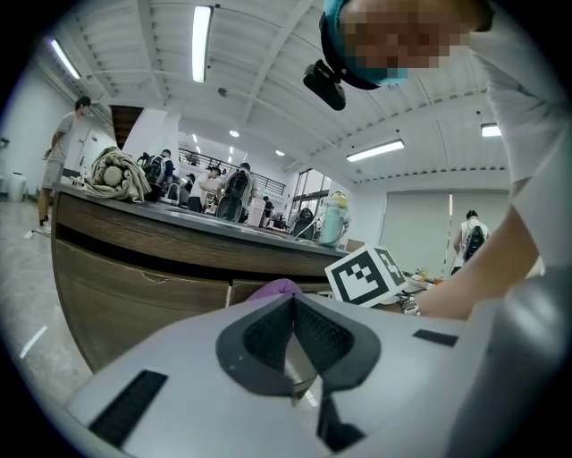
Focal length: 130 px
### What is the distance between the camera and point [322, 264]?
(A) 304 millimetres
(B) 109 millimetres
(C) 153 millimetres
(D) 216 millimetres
A

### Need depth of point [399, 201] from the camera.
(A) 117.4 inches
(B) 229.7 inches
A

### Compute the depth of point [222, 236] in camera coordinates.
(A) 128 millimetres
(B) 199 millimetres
B

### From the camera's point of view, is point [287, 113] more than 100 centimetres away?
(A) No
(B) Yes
B

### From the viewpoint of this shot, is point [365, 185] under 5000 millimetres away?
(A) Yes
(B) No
A

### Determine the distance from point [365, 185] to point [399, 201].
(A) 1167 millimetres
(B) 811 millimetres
A

